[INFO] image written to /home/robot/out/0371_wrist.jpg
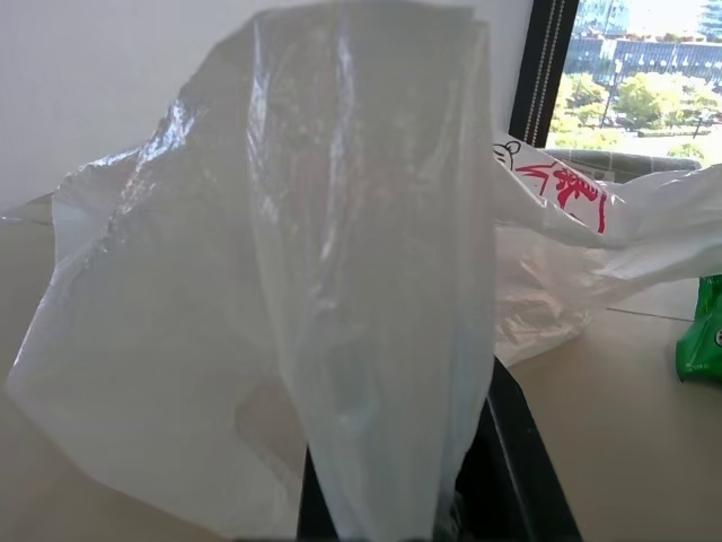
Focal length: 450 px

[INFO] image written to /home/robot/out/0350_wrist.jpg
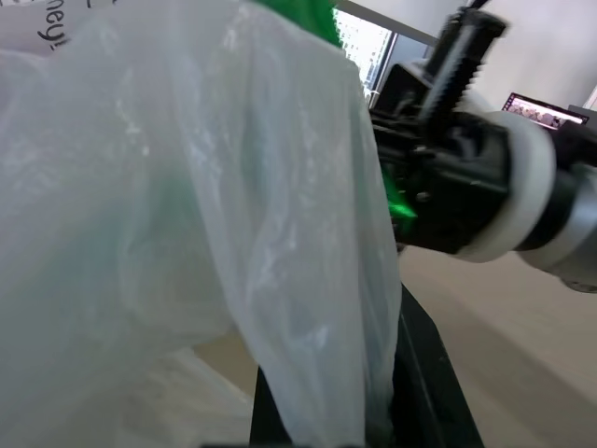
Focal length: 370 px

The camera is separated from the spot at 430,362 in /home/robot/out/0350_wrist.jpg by 0.06 m.
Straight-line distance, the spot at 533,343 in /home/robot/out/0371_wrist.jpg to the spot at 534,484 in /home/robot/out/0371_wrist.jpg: 0.15 m.
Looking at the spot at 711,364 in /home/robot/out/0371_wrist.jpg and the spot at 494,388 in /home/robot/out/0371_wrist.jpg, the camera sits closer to the spot at 494,388 in /home/robot/out/0371_wrist.jpg.
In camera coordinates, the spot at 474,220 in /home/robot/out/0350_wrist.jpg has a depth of 0.13 m.
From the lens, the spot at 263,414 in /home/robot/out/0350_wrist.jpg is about 0.06 m away.
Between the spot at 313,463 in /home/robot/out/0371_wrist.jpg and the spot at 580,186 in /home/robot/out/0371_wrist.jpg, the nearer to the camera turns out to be the spot at 313,463 in /home/robot/out/0371_wrist.jpg.
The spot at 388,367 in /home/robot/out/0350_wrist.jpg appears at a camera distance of 0.07 m.
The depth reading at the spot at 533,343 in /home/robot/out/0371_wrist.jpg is 0.20 m.
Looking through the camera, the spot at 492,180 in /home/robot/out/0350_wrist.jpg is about 0.13 m away.
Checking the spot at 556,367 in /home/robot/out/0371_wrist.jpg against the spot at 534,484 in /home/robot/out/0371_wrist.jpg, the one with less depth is the spot at 534,484 in /home/robot/out/0371_wrist.jpg.
